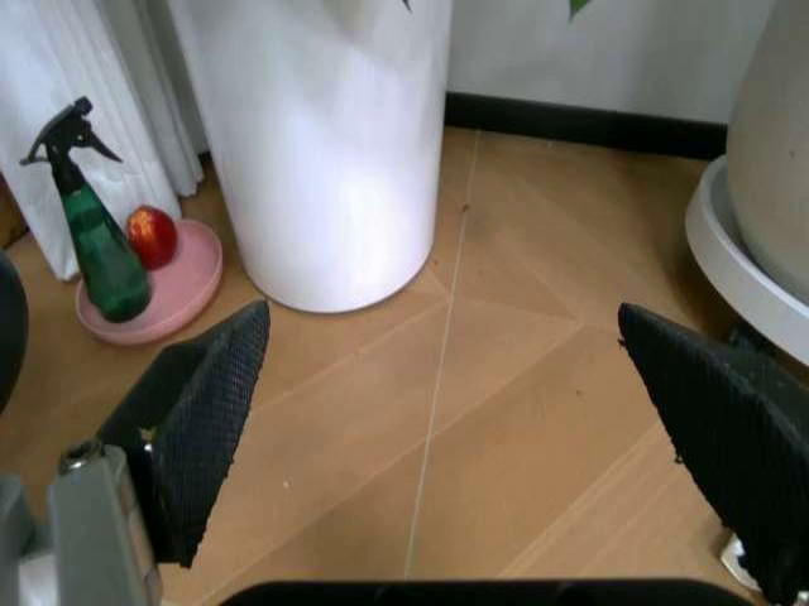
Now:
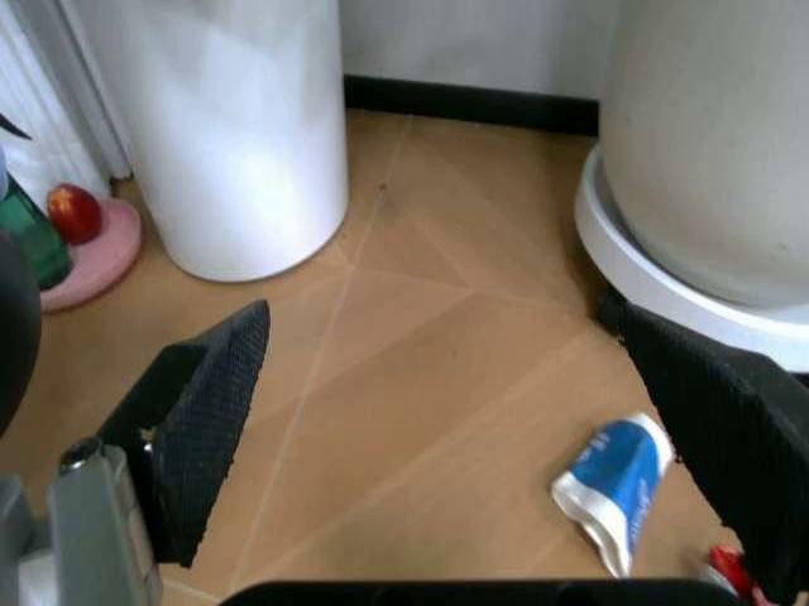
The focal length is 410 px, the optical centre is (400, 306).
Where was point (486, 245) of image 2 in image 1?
[586, 273]
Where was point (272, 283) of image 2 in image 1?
[369, 314]
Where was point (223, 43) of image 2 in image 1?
[355, 66]
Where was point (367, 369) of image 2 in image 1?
[487, 410]
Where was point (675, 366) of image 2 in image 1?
on the gripper
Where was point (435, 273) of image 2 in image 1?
[539, 303]
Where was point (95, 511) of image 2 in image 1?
on the gripper
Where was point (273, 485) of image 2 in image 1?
[411, 543]
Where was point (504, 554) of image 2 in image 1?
out of view
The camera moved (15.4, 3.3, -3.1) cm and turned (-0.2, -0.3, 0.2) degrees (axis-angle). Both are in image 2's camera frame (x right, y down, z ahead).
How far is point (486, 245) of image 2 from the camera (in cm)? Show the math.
Same point in image 1: (586, 273)
Lens distortion: small, but non-square pixels can throw off triangulation
Estimated depth ≈ 66.4 cm
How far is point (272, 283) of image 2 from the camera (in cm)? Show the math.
Same point in image 1: (369, 314)
Lens distortion: small
Corrected for the turn = (369, 314) rotated by (0.2, 0.3, -0.2) degrees = (371, 313)
Parallax in x = 371 - 272 = 99 px
Pixels from centre = 371 - 400 = -29 px
Depth = (focal length · move right - pixels from centre · move ahead) / parallax = (410 · 15.4 - (-29) · (-3.1)) / 99 = (6314 - 89.9) / 99 = 6224.1 / 99 = 62.9 cm
